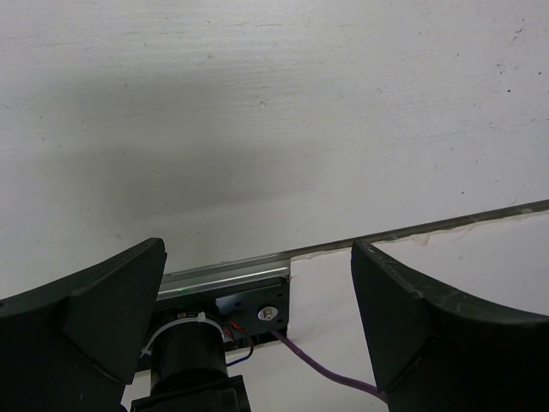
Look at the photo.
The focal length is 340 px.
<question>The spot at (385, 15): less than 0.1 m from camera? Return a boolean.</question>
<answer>False</answer>
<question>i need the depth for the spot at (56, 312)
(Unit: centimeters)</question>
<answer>7.6 cm</answer>
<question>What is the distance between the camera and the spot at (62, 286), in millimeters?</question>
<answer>91 mm</answer>
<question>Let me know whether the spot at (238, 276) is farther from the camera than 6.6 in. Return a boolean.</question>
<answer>True</answer>
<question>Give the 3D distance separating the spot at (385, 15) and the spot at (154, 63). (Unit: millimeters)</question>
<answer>139 mm</answer>
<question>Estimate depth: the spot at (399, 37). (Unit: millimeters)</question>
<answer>211 mm</answer>
